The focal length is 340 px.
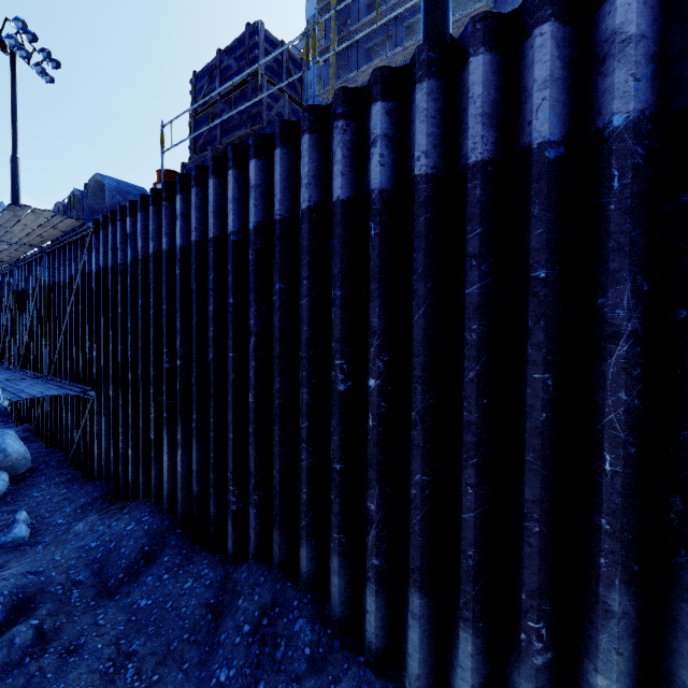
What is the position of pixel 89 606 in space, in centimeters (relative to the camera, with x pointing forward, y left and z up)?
(493, 364, -377)

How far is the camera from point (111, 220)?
771cm

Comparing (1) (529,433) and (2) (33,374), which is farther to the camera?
(2) (33,374)

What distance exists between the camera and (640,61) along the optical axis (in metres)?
2.34

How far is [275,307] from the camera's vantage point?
14.8ft

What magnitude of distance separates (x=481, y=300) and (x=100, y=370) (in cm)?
902

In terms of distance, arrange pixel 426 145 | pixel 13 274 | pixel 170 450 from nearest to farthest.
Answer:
pixel 426 145 < pixel 170 450 < pixel 13 274

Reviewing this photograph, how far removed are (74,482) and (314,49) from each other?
10.8 m

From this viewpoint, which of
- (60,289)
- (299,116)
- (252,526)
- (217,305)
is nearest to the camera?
(252,526)

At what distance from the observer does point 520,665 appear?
282cm

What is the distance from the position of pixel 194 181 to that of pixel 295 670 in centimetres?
671

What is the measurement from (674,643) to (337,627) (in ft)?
10.2

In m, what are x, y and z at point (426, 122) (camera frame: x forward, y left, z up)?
(3.23, -0.77, 2.08)

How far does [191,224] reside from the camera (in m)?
5.69

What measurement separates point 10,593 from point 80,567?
0.82 metres

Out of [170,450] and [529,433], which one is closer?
[529,433]

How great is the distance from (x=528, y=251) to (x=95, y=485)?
10.1 meters

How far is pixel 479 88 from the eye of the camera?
2.93 metres

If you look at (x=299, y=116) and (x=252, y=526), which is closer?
(x=252, y=526)

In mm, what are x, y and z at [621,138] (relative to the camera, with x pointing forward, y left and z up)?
(2379, -1922, 1424)

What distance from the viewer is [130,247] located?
7133mm

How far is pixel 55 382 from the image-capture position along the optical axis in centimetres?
959

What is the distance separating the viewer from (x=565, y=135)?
8.71 feet
